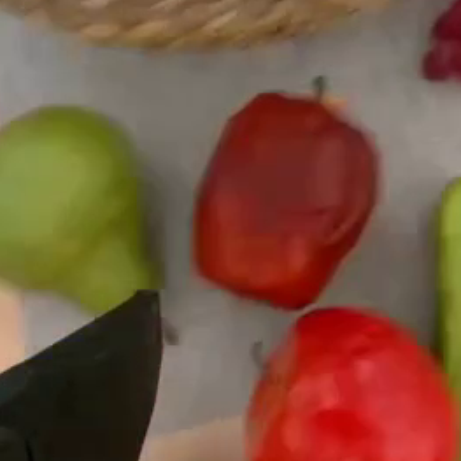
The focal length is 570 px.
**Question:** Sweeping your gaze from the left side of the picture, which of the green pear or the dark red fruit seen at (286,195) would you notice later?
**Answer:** The dark red fruit.

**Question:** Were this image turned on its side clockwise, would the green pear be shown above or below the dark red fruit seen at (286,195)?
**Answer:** Above.

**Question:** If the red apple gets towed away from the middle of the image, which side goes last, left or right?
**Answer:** Left.

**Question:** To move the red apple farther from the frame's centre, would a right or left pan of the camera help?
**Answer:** Left.

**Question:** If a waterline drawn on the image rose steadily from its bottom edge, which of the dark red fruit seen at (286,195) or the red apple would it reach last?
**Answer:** The dark red fruit.

